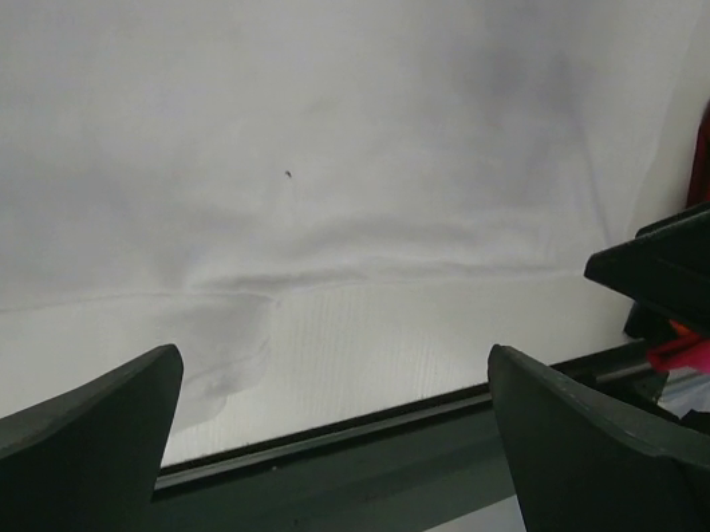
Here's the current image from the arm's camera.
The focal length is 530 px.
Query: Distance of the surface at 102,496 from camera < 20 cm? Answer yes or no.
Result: Yes.
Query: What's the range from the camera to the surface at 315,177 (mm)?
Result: Roughly 315 mm.
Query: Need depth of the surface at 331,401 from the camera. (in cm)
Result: Roughly 38.4 cm.
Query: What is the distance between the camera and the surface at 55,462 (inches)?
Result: Roughly 3.2 in.
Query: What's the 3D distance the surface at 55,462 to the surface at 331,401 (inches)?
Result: Roughly 12.3 in.
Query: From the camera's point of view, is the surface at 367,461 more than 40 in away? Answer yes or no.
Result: No.
